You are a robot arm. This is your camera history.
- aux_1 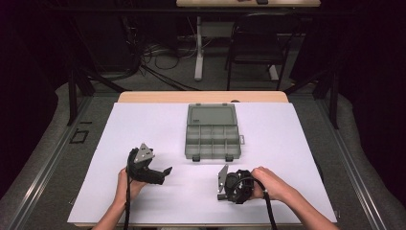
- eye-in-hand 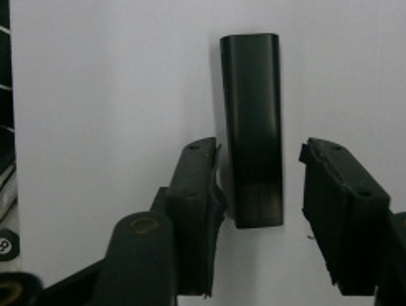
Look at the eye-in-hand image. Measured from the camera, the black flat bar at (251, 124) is 11 centimeters away.
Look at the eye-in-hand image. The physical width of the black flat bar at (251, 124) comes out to 2 centimeters.
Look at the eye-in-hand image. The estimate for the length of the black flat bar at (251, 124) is 6 centimeters.
